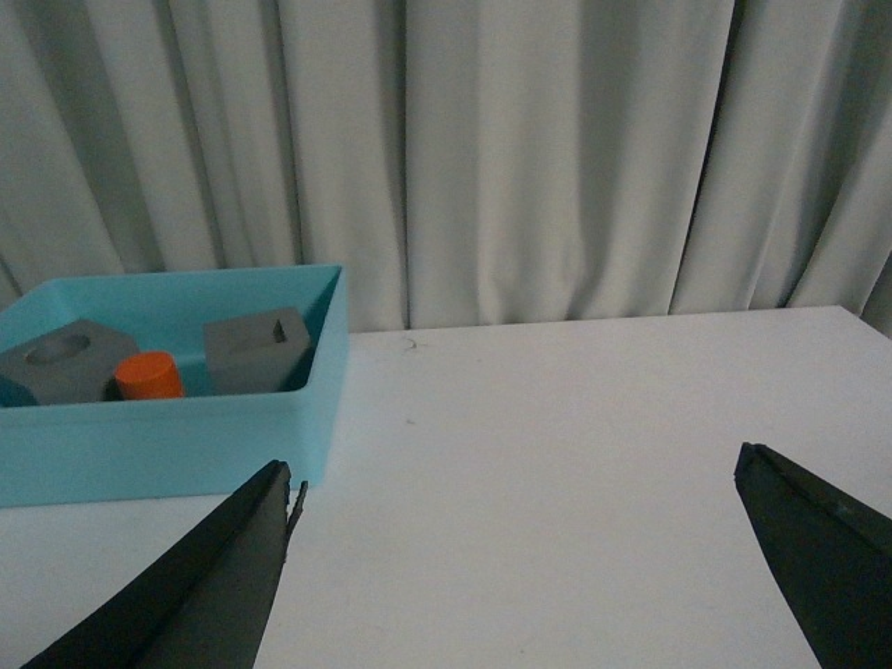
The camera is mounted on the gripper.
the box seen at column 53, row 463 depth from viewpoint ... 0.414 m.
the box L/R of the gripper ... Left.
